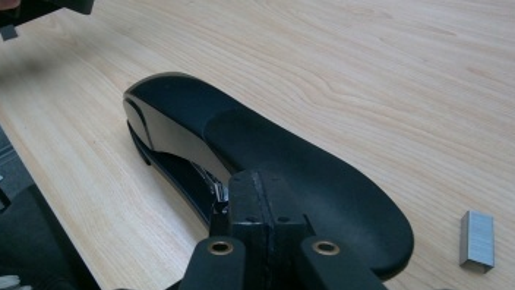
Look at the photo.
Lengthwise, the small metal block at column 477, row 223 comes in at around 3.5 centimetres.
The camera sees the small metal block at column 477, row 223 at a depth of 18.6 centimetres.
